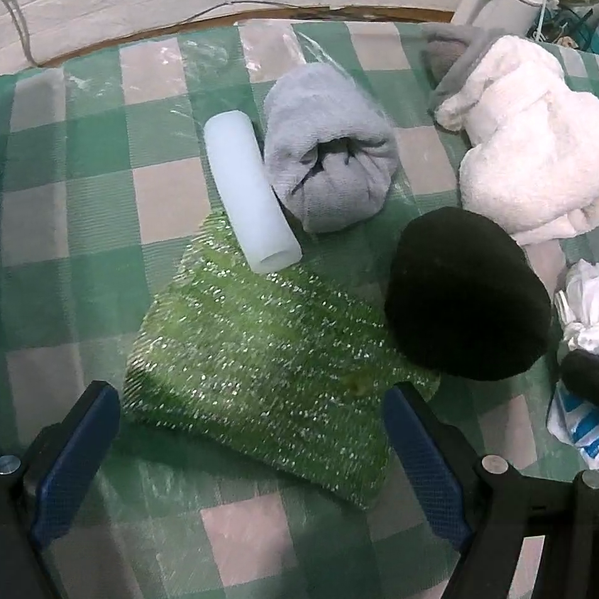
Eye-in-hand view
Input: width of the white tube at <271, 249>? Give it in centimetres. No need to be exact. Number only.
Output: 2
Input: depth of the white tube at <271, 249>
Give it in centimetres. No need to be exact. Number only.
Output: 13
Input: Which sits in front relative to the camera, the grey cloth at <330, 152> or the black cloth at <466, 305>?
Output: black cloth
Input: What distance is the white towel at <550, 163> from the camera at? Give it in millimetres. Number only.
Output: 107
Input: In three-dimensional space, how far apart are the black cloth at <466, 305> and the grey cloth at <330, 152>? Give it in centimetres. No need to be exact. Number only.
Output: 7
